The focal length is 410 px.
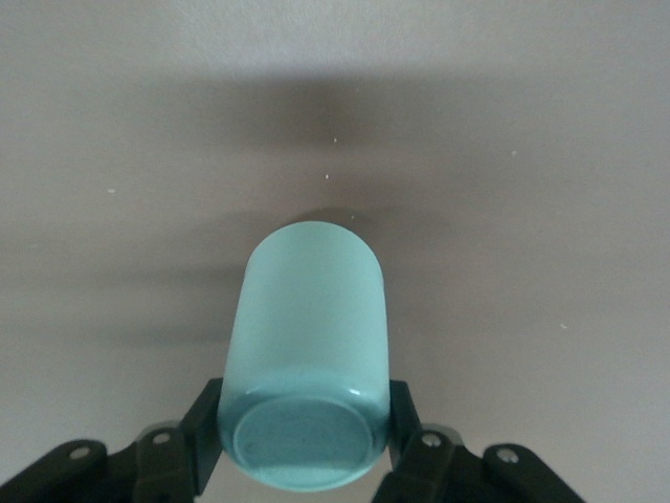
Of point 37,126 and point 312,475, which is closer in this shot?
point 312,475

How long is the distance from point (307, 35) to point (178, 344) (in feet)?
0.624

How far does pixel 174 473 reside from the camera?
97mm

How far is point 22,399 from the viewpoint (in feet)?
0.884

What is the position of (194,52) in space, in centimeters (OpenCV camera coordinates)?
(-6.4, -8.9, 18.0)

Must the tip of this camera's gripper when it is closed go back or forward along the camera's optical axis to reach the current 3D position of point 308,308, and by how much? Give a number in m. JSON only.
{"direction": "back", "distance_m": 0.021}

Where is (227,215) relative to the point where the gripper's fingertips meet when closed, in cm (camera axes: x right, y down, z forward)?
(-4.7, -8.0, 5.0)

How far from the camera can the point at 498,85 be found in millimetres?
188

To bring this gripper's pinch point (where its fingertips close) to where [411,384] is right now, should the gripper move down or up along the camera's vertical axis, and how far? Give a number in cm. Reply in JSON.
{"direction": "down", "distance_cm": 2.8}

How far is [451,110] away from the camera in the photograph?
0.193m

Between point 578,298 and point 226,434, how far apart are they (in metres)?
0.216

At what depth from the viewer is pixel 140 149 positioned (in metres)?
0.198

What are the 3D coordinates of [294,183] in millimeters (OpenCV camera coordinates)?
(-22, -35, 208)

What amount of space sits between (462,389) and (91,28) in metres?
0.287

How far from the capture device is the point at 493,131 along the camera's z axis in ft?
0.648

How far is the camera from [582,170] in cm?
20.7

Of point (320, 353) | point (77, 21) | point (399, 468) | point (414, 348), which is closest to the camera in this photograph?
point (399, 468)

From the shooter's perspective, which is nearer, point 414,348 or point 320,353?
point 320,353

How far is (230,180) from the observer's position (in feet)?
0.676

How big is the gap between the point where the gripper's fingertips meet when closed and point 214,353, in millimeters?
113

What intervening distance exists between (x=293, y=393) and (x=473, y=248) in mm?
146

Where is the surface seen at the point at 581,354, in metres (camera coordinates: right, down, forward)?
(0.159, 0.066, 0.262)

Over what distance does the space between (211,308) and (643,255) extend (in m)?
0.252

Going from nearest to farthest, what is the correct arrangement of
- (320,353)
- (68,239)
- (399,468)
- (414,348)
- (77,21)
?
(399,468), (320,353), (77,21), (68,239), (414,348)

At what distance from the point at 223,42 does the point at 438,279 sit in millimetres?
163

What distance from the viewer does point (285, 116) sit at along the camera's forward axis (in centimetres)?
19.3

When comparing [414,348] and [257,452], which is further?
[414,348]
